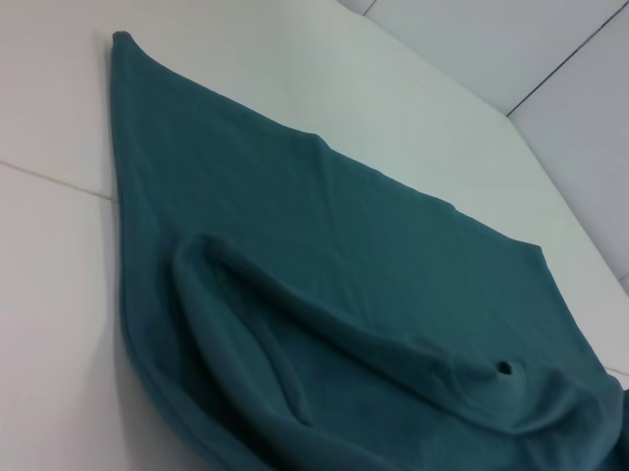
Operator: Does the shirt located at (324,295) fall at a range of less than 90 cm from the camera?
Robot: yes
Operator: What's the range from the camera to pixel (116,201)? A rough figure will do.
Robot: about 32 cm
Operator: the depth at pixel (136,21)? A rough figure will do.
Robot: about 46 cm
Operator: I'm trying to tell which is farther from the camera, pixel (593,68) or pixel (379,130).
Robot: pixel (593,68)
